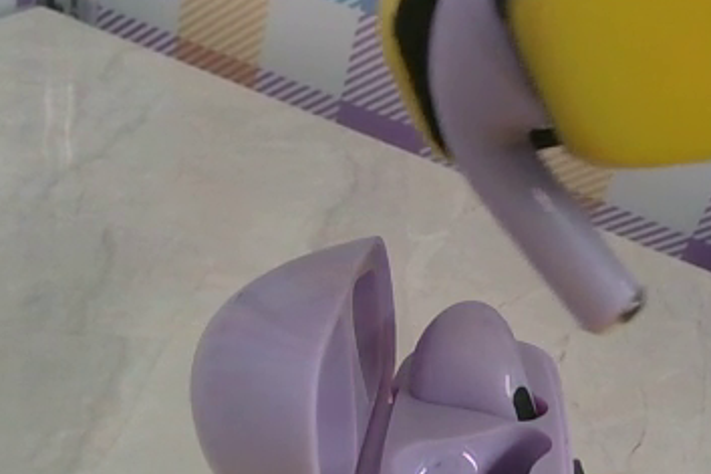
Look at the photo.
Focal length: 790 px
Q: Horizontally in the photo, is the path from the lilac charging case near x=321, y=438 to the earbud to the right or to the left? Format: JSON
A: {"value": "right"}
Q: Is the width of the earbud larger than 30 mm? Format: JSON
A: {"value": false}
